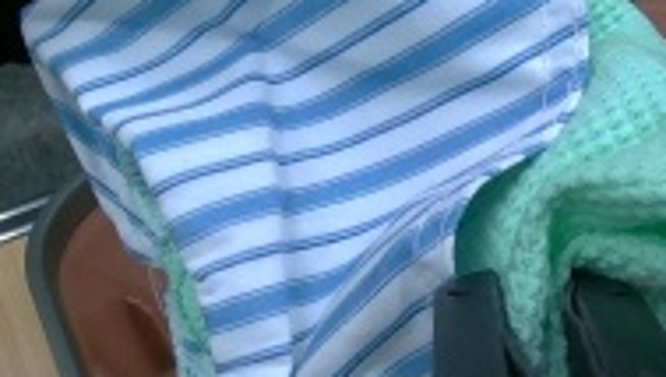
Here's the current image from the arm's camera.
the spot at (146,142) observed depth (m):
0.134
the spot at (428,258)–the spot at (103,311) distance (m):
0.173
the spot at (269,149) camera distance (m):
0.137
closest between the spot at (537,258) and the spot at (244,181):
spot at (537,258)
